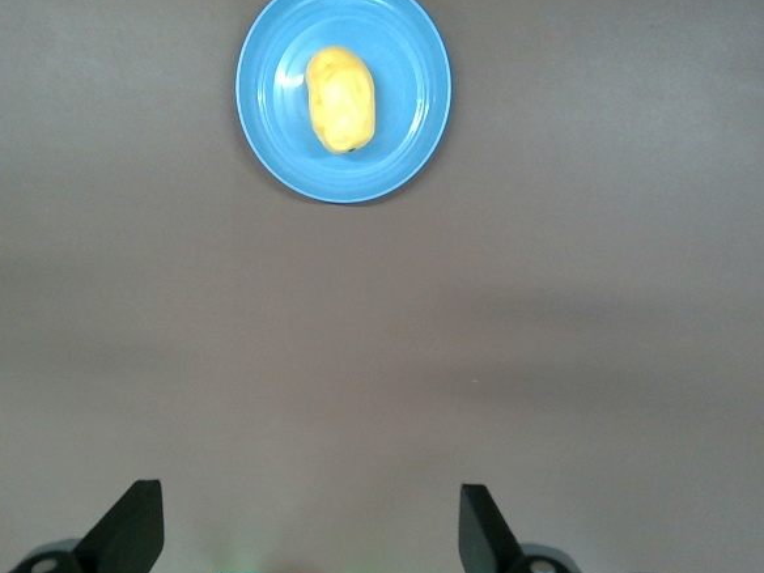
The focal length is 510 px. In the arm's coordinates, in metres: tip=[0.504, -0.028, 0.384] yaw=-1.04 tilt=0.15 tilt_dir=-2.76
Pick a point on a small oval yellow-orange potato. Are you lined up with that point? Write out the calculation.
Small oval yellow-orange potato: at (339, 100)
Spot straight below the gripper: (342, 271)
Offset right in the picture ≈ 0.002 m
Offset up in the picture ≈ 0.163 m
Picture right, in the arm's axes = (cos(yaw), sin(yaw)) = (cos(-1.04), sin(-1.04)) = (0.506, -0.862)
Picture up, in the arm's axes = (-sin(yaw), cos(yaw)) = (0.862, 0.506)
Move = offset right × picture right + offset up × picture up = 0.002 × (0.506, -0.862) + 0.163 × (0.862, 0.506) = (0.142, 0.081) m
New position = tip + move = (0.504, -0.028) + (0.142, 0.081) = (0.646, 0.053) m
Distance to move = √(0.142² + 0.081²) = 0.163 m
Lined up (within 0.02 m)? 0.163 ≥ 0.02, so no
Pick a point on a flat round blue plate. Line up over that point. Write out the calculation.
Flat round blue plate: at (270, 127)
Spot straight below the gripper: (342, 271)
Offset right in the picture ≈ -0.067 m
Offset up in the picture ≈ 0.145 m
Picture right, in the arm's axes = (cos(yaw), sin(yaw)) = (cos(-1.04), sin(-1.04)) = (0.506, -0.862)
Picture up, in the arm's axes = (-sin(yaw), cos(yaw)) = (0.862, 0.506)
Move = offset right × picture right + offset up × picture up = -0.067 × (0.506, -0.862) + 0.145 × (0.862, 0.506) = (0.091, 0.131) m
New position = tip + move = (0.504, -0.028) + (0.091, 0.131) = (0.595, 0.103) m
Distance to move = √(0.091² + 0.131²) = 0.160 m
Lined up to begin with (within 0.02 m)? 0.160 ≥ 0.02, so no
